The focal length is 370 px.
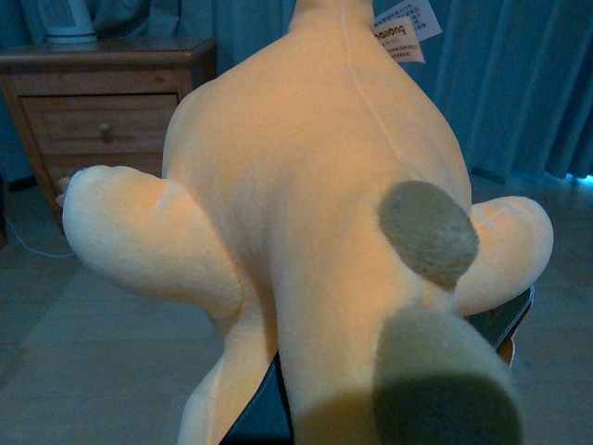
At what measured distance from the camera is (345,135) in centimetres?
9.2

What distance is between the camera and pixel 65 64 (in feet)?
2.928

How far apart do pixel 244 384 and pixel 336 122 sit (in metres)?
0.084

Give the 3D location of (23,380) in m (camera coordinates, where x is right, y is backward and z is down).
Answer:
(-0.540, -0.722, 0.304)

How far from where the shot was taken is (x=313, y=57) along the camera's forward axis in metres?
0.134

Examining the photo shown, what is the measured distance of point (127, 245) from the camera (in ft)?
0.358

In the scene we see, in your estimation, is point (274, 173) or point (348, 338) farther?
point (274, 173)

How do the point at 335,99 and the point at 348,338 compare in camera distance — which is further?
the point at 335,99

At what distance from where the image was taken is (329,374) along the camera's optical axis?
0.212 feet

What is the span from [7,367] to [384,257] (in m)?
0.951

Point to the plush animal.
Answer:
[315,185]

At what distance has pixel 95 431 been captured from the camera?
0.636m

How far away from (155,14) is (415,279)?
152.0cm

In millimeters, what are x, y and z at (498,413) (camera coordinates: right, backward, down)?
(30, -55, 28)

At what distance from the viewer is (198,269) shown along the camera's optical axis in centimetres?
11.0

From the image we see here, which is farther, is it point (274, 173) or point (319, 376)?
point (274, 173)

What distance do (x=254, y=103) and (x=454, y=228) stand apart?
0.075 metres

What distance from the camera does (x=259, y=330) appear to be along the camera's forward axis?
0.118 meters
